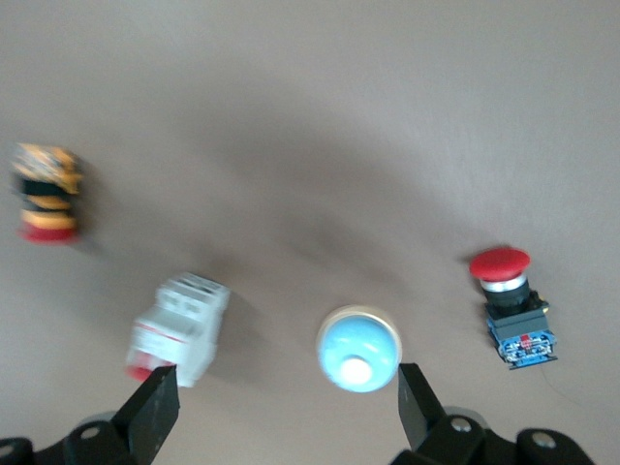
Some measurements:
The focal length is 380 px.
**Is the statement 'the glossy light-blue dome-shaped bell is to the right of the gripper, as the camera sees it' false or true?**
True.

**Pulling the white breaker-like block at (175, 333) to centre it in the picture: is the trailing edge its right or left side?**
Left.

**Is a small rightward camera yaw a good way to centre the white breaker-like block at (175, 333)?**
No.

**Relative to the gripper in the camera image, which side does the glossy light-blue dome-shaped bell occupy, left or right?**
Right.

